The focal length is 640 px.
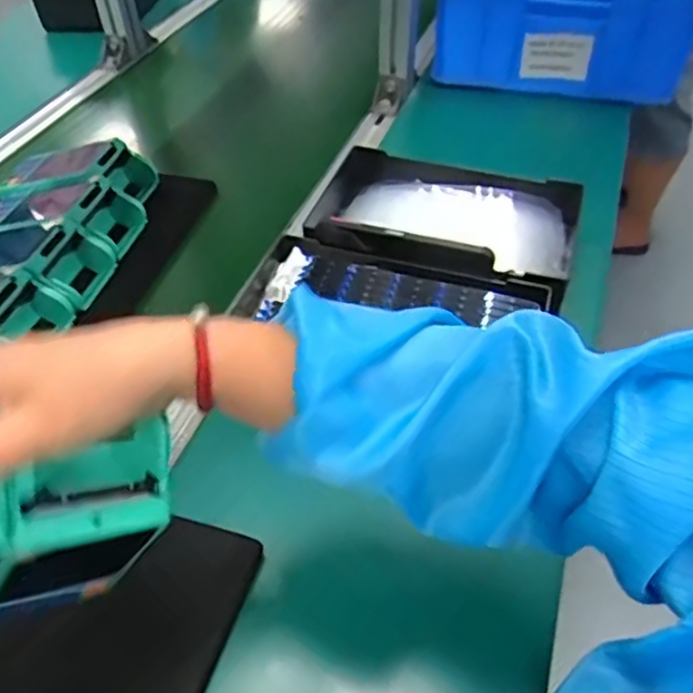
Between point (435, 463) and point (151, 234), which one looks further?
point (151, 234)

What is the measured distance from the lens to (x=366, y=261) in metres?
0.602

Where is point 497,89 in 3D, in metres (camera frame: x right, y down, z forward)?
(0.211, -0.359, 0.897)

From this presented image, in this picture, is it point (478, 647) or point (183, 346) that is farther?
point (478, 647)

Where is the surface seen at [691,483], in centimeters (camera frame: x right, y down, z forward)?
(12.6, 5.0, 23.4)

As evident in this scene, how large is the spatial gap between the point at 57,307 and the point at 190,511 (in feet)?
0.796

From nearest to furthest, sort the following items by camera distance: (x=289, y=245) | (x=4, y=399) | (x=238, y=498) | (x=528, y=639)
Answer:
1. (x=4, y=399)
2. (x=528, y=639)
3. (x=238, y=498)
4. (x=289, y=245)

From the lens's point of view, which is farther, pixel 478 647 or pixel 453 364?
pixel 478 647

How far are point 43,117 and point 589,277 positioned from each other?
812mm

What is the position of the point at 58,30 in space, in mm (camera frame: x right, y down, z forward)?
(-472, -518, 1057)

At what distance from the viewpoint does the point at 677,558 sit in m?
0.243

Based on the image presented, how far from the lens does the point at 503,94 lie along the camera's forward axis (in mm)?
897

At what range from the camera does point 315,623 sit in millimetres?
467

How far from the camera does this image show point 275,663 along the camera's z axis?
0.457 metres

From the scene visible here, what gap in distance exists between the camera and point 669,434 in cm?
25.5

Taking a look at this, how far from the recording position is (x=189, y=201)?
2.533 feet

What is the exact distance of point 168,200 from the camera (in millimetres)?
770

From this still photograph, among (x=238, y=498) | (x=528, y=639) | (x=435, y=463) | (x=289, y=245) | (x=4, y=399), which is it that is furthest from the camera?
(x=289, y=245)

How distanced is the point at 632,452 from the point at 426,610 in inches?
10.12

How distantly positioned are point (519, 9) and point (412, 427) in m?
0.725

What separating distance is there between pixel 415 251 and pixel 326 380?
30.7cm

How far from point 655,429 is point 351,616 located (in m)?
0.289

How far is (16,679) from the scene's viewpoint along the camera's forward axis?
17.00 inches
